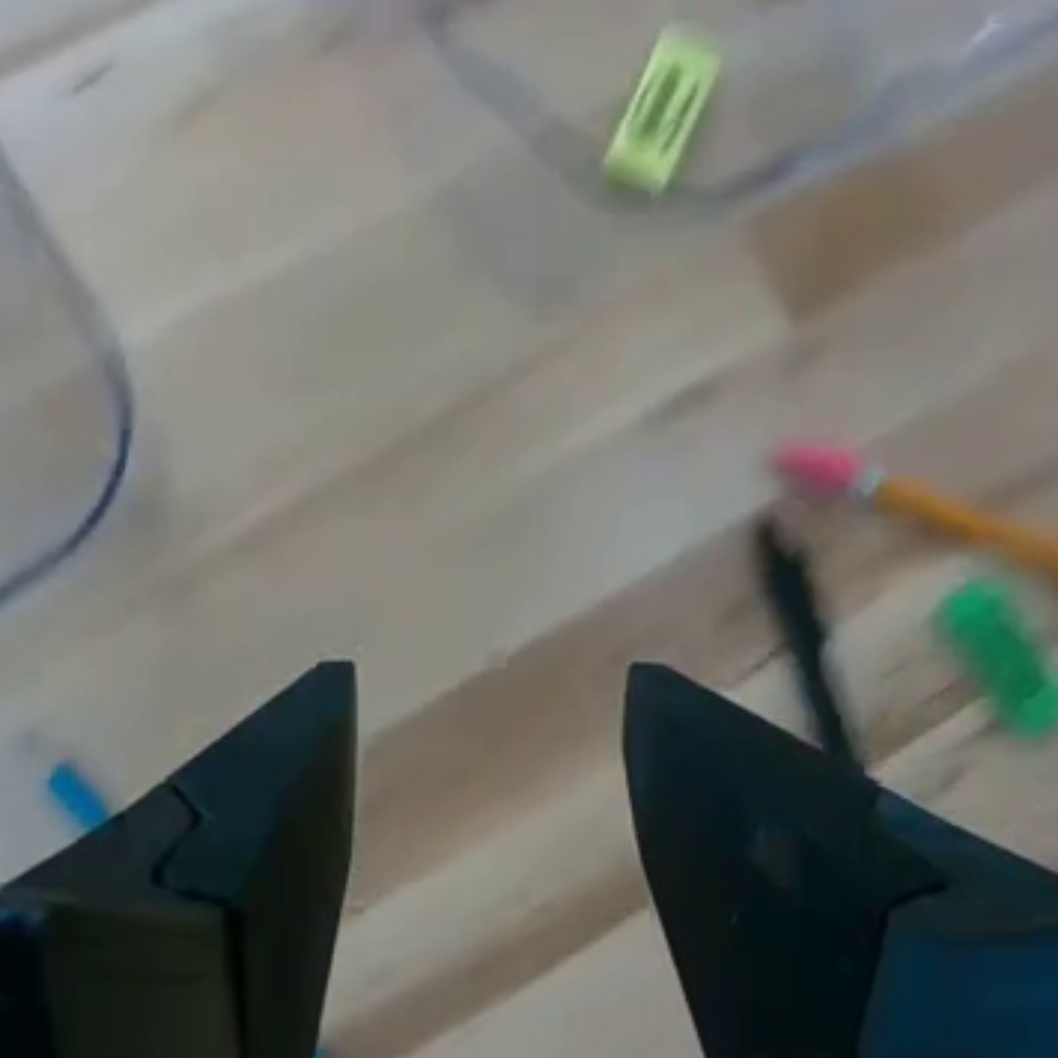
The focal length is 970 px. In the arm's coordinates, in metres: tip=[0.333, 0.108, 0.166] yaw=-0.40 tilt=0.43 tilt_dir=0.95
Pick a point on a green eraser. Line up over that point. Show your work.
Green eraser: at (990, 642)
Spot straight below the gripper: (393, 654)
Gap right in the image ≈ 0.191 m
Gap up in the image ≈ 0.001 m
Image right, in the arm's axes = (cos(yaw), sin(yaw)) = (cos(-0.40), sin(-0.40)) = (0.921, -0.389)
Image up, in the arm's axes = (-sin(yaw), cos(yaw)) = (0.389, 0.921)
Move = gap right * image right + gap up * image up = 0.191 * (0.921, -0.389) + 0.001 * (0.389, 0.921) = (0.176, -0.073) m
New position = tip + move = (0.333, 0.108) + (0.176, -0.073) = (0.509, 0.035) m
Distance to move = sqrt(0.176^2 + (-0.073)^2) = 0.191 m
Lined up before the move (within 0.02 m)? 0.191 >= 0.02, so no
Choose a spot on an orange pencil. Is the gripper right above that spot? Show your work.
Orange pencil: at (824, 472)
Spot straight below the gripper: (393, 654)
Gap right in the image ≈ 0.136 m
Gap up in the image ≈ 0.055 m
Image right, in the arm's axes = (cos(yaw), sin(yaw)) = (cos(-0.40), sin(-0.40)) = (0.921, -0.389)
Image up, in the arm's axes = (-sin(yaw), cos(yaw)) = (0.389, 0.921)
Move = gap right * image right + gap up * image up = 0.136 * (0.921, -0.389) + 0.055 * (0.389, 0.921) = (0.147, -0.002) m
New position = tip + move = (0.333, 0.108) + (0.147, -0.002) = (0.480, 0.106) m
Distance to move = sqrt(0.147^2 + (-0.002)^2) = 0.147 m
Lined up (within 0.02 m)? 0.147 >= 0.02, so no
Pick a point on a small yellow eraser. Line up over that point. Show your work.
Small yellow eraser: at (680, 73)
Spot straight below the gripper: (393, 654)
Gap right in the image ≈ 0.092 m
Gap up in the image ≈ 0.183 m
Image right, in the arm's axes = (cos(yaw), sin(yaw)) = (cos(-0.40), sin(-0.40)) = (0.921, -0.389)
Image up, in the arm's axes = (-sin(yaw), cos(yaw)) = (0.389, 0.921)
Move = gap right * image right + gap up * image up = 0.092 * (0.921, -0.389) + 0.183 * (0.389, 0.921) = (0.156, 0.133) m
New position = tip + move = (0.333, 0.108) + (0.156, 0.133) = (0.489, 0.241) m
Distance to move = sqrt(0.156^2 + 0.133^2) = 0.205 m
Lined up before the move (within 0.02 m)? 0.205 >= 0.02, so no
